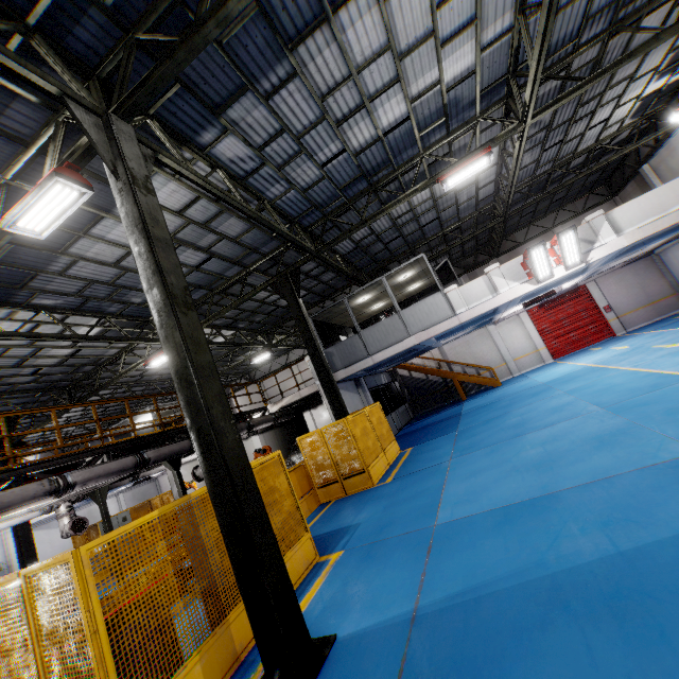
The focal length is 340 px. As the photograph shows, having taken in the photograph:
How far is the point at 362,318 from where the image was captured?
2088cm

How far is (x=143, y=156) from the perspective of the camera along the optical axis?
5805 millimetres

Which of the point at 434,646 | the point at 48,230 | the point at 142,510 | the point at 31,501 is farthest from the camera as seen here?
the point at 142,510

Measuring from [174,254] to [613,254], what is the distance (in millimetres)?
14812

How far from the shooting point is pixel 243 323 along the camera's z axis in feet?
63.4

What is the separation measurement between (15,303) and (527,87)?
51.3 ft

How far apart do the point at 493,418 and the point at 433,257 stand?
30.5 feet

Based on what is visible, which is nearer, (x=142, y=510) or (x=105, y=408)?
(x=142, y=510)

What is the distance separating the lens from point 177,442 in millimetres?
11031

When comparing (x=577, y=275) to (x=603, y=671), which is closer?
(x=603, y=671)

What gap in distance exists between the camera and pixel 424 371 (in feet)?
76.6

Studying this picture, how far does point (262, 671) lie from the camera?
412cm

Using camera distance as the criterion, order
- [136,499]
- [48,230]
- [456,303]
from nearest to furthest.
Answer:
[48,230] < [456,303] < [136,499]

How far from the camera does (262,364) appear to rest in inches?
1209

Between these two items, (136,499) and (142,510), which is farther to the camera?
(136,499)

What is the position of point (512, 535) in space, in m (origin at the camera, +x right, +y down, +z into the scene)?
(2.40, 2.71, 4.70)

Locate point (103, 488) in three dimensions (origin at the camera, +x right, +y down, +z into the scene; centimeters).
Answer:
(-864, 545, 1242)

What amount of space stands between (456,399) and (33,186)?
79.6ft

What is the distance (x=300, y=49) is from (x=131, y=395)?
23731 millimetres

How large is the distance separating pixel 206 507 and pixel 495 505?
4.73 metres

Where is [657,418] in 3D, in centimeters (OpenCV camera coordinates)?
(607, 151, 648)

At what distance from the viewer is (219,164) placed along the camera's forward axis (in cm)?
839

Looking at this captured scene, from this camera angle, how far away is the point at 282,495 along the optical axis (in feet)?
22.8
